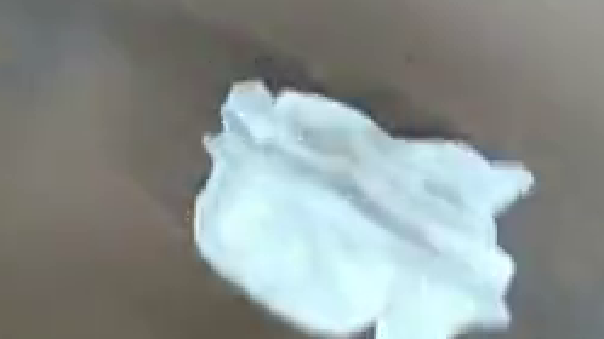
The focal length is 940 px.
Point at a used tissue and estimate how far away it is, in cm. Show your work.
Position in the image: (355, 228)
Endpoints: (197, 208), (507, 312)
Apparent size = sqrt((507 - 197)^2 + (312 - 208)^2) = 327 px
Real size: about 9.6 cm
Depth = focal length * real size / apparent size = 940 * 9.6 / 327 = 27.6 cm
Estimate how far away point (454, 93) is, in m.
0.28
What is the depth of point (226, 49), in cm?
27.8
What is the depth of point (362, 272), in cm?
27.6
